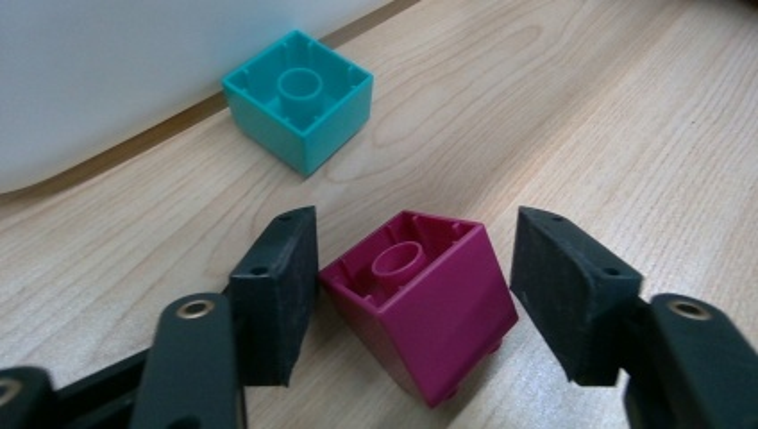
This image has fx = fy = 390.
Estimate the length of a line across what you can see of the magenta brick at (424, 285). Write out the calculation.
Physical span ≈ 4.2 cm
Endpoints: (378, 228), (482, 356)
Span in the image = √((482 − 378)² + (356 − 228)²) = 165 px
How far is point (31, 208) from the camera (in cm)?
11.0
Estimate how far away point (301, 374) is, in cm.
9.7
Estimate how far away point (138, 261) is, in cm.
10.6
